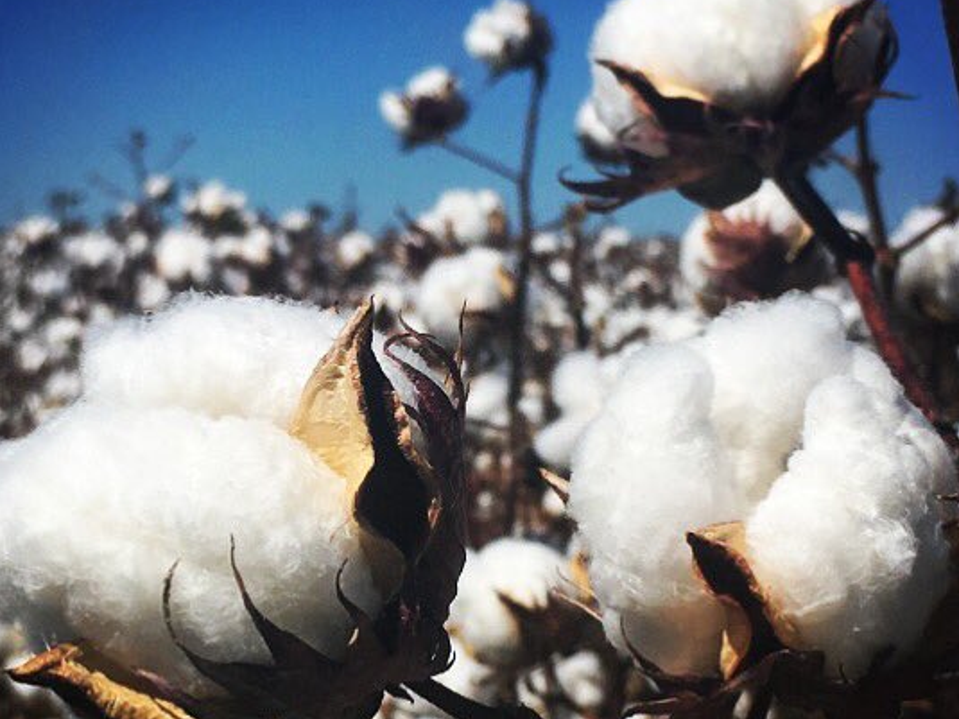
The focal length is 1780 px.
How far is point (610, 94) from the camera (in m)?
0.383
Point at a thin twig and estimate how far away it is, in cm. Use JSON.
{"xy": [522, 298], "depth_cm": 90.7}
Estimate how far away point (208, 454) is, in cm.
25.1
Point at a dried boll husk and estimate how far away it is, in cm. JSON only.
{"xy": [393, 544], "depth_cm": 25.8}
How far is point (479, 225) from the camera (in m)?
1.182
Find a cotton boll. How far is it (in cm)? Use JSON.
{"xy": [162, 528], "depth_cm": 25.1}
